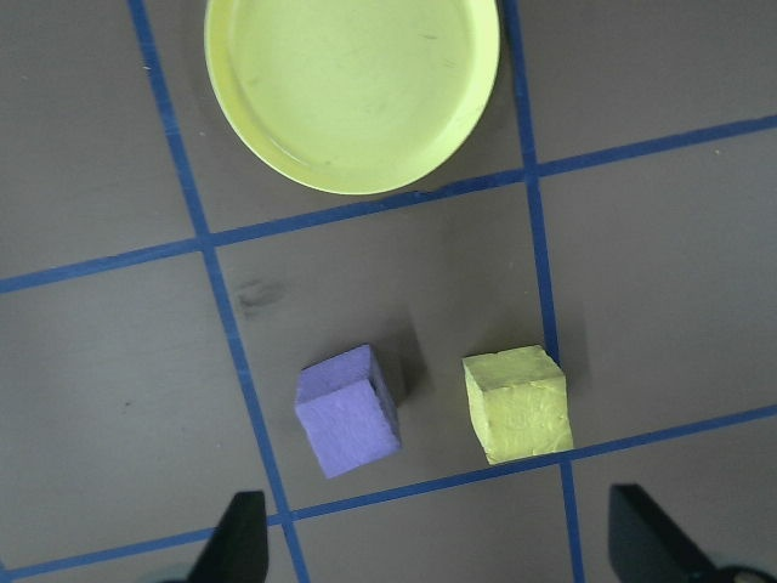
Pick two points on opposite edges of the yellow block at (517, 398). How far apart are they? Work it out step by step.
Actual size: about 8.3 cm
Edges: (509, 350), (528, 456)
Apparent size = sqrt((528 - 509)^2 + (456 - 350)^2) = 108 px
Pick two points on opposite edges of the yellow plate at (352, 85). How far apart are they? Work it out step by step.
Actual size: about 18.4 cm
Edges: (216, 97), (489, 97)
Apparent size = 489 - 216 = 273 px
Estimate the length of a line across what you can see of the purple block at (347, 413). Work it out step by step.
Actual size: about 8.3 cm
Edges: (325, 359), (368, 462)
Apparent size = sqrt((368 - 325)^2 + (462 - 359)^2) = 112 px
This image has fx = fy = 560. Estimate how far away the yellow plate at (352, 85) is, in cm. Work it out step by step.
Depth = focal length * actual size / apparent size = 560 * 18.4 / 273 = 37.7 cm
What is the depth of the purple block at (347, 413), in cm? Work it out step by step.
Depth = focal length * actual size / apparent size = 560 * 8.3 / 112 = 41.5 cm
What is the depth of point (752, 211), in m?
0.431
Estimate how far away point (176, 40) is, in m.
0.375
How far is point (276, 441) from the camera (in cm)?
45.9
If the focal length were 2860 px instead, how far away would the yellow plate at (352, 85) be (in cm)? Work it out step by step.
Depth = focal length * actual size / apparent size = 2860 * 18.4 / 273 = 192.8 cm
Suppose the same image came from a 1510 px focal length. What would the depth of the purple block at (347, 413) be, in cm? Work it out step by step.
Depth = focal length * actual size / apparent size = 1510 * 8.3 / 112 = 111.9 cm
